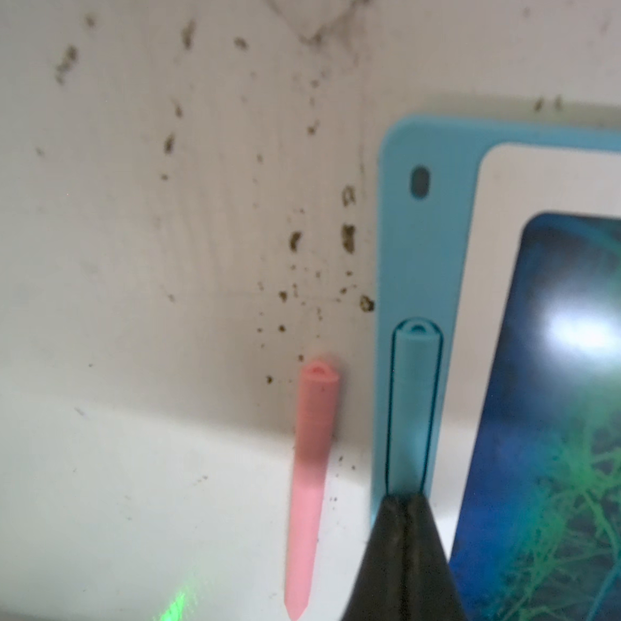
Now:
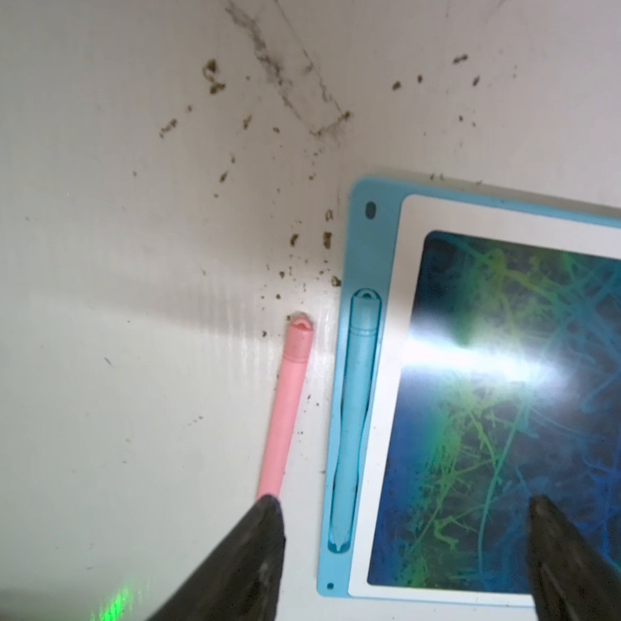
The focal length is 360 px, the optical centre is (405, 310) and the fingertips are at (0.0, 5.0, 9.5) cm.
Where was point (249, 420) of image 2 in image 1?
[264, 482]
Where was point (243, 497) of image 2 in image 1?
[270, 562]
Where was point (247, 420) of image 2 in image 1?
[262, 483]
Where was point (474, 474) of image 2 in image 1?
[583, 564]
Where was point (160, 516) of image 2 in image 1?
[181, 571]
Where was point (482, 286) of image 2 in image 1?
out of view
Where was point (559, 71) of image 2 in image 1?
out of view
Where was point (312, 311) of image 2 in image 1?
[334, 348]
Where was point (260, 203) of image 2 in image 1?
[234, 184]
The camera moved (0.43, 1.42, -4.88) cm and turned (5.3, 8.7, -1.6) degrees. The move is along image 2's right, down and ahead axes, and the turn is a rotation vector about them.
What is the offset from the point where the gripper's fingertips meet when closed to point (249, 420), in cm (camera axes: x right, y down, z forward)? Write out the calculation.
Same point in image 1: (264, 482)
Lens distortion: small
Without the rotation = (264, 482) rotated by (-5.3, -8.7, 1.6) degrees = (180, 536)
Shift in y = 536 - 420 = 116 px
Pixels from centre = 536 - 310 = 226 px
Depth = (focal length · move down - pixels from centre · move ahead) / shift = (360 · 1.42 - 226 · (-4.88)) / 116 = (511.2 - (-1102.88)) / 116 = 1614.08 / 116 = 13.9 cm
Right of the camera ≈ -6.0 cm
Down from the camera ≈ 4.0 cm
From the fingertips = (right, down, depth) - fingertips = (-6.0, 4.0, 13.9) - (0.0, 5.0, 9.5) = (-6.0, -1.0, 4.4) cm
Would the fingertips close on that exact spot? no
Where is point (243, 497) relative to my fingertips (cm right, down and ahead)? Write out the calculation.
Same point in image 1: (270, 562)
Lens distortion: small
Without the rotation = (270, 562) rotated by (-5.3, -8.7, 1.6) degrees = (181, 633)
Shift in y = 633 - 497 = 136 px
Pixels from centre = 633 - 310 = 323 px
Depth = (focal length · move down - pixels from centre · move ahead) / shift = (360 · 1.42 - 323 · (-4.88)) / 136 = (511.2 - (-1576.24)) / 136 = 2087.44 / 136 = 15.3 cm
Right of the camera ≈ -6.9 cm
Down from the camera ≈ 7.5 cm
From the fingertips = (right, down, depth) - fingertips = (-6.9, 7.5, 15.3) - (0.0, 5.0, 9.5) = (-6.9, 2.5, 5.8) cm
Would the fingertips close on that exact spot? no
